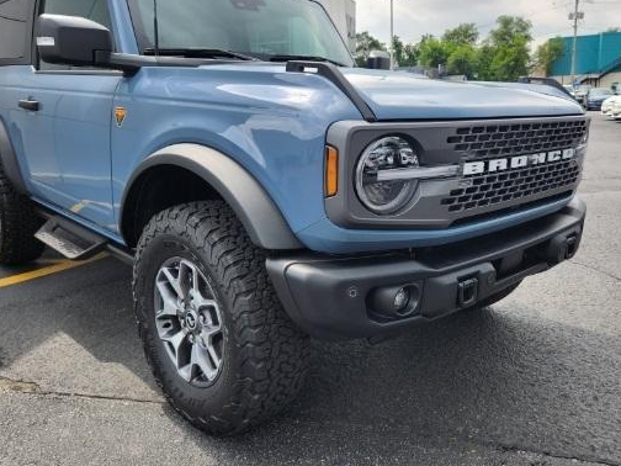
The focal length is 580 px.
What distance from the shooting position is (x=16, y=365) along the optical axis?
2.93 meters

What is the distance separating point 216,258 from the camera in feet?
6.92

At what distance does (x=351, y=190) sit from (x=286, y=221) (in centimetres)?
27

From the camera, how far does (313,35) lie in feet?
11.8

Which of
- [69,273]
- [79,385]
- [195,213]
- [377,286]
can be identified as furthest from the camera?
[69,273]

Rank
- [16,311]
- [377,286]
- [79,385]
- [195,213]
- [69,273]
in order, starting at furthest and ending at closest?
1. [69,273]
2. [16,311]
3. [79,385]
4. [195,213]
5. [377,286]

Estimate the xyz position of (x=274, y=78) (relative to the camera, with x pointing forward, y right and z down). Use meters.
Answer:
(2.05, -0.13, -0.56)

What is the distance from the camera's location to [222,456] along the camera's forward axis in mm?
2231

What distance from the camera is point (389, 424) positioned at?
2453mm

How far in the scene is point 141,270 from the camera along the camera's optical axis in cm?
247

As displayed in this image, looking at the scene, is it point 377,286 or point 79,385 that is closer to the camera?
point 377,286

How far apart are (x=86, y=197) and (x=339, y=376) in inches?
65.1

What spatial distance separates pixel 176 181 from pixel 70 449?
3.91 ft

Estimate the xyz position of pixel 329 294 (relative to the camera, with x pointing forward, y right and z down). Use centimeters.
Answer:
(184, 6, 19)

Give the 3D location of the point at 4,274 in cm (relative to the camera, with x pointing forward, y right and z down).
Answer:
(437, -236, 32)

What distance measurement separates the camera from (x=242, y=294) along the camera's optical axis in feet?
6.71

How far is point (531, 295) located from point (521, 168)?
1878 mm

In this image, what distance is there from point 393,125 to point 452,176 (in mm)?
317

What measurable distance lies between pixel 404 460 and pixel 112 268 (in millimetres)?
3049

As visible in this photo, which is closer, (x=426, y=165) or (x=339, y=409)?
(x=426, y=165)

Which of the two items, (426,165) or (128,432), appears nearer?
(426,165)

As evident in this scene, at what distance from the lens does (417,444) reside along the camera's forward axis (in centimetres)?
232

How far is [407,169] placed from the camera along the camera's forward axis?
1.93 meters
